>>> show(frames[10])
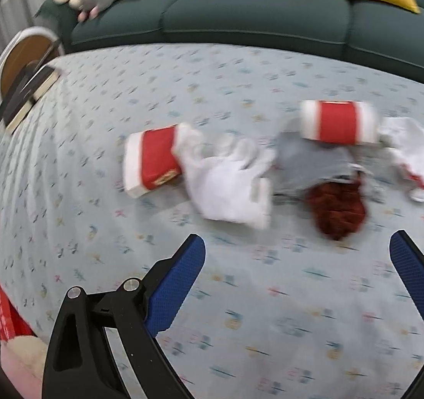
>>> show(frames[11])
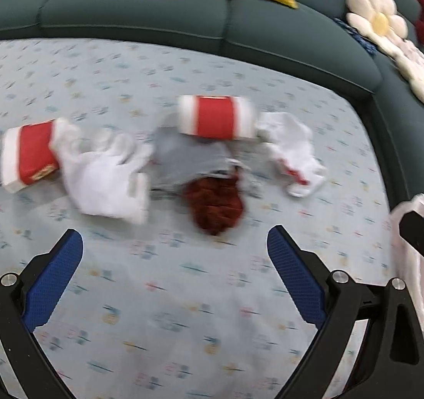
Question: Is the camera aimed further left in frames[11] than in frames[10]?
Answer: no

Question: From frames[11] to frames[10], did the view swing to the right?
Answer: no

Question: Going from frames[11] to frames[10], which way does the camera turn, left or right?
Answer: left

